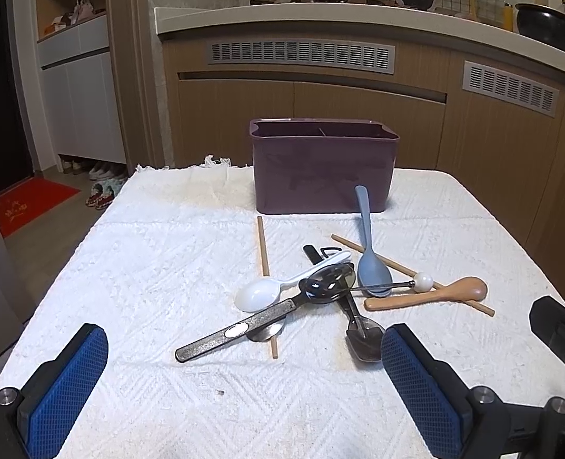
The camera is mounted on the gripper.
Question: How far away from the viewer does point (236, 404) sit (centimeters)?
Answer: 20.1

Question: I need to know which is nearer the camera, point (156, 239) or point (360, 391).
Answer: point (360, 391)

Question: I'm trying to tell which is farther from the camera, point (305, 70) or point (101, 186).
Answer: point (101, 186)

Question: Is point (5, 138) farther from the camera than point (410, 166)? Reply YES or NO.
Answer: YES

